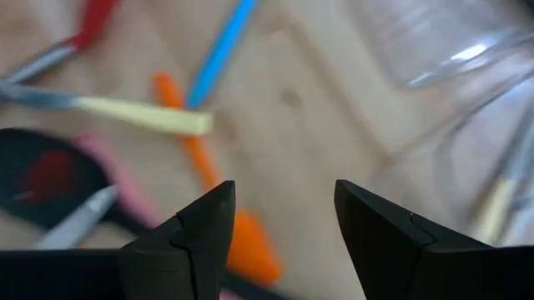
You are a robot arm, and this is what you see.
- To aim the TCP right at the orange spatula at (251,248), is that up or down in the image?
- Down
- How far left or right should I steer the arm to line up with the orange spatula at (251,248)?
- Left: 2.2 centimetres
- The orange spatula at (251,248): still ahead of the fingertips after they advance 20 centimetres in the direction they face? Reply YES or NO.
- NO
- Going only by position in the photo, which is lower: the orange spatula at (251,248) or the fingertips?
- The orange spatula at (251,248)
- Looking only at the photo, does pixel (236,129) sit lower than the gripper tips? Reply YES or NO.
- NO
